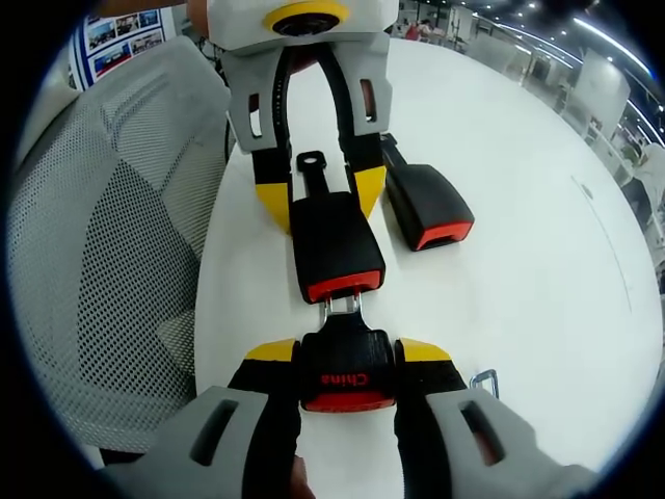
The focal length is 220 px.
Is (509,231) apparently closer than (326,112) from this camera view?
Yes

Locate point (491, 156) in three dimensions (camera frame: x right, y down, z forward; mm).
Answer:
(208, -127, 227)

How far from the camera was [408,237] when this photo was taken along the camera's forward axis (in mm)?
155

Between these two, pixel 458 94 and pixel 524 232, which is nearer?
pixel 524 232

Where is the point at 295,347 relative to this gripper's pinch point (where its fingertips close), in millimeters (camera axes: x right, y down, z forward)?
(-25, -15, -28)

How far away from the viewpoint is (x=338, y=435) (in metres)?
0.098

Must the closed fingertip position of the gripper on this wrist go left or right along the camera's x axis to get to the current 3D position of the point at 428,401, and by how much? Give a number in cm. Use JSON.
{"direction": "right", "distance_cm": 2.6}

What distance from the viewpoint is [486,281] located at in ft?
0.488

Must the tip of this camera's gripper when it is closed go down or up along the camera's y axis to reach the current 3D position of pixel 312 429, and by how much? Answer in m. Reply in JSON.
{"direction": "down", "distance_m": 0.046}

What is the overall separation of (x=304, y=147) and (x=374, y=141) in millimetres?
125

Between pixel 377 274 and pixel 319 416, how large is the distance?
9.4cm

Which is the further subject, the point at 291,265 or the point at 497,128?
the point at 497,128

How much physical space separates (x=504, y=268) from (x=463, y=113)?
284mm

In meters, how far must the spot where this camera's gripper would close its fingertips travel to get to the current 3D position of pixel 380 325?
0.028

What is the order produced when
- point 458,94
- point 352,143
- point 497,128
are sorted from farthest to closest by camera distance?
point 458,94, point 497,128, point 352,143

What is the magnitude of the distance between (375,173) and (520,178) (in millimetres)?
236

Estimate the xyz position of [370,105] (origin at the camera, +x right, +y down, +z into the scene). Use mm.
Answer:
(19, -88, 113)

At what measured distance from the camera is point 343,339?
0.112 metres

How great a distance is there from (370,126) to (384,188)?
0.248 feet

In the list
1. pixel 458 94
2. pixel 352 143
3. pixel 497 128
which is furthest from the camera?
pixel 458 94

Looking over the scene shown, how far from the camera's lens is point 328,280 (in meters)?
0.121

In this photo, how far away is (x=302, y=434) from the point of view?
0.321 ft

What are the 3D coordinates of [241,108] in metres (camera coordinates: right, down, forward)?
(-0.054, -0.079, 0.096)

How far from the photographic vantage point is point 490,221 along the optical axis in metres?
0.180

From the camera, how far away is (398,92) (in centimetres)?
30.8

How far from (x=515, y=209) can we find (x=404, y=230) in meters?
0.158

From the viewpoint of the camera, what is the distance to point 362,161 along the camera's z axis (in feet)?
0.446
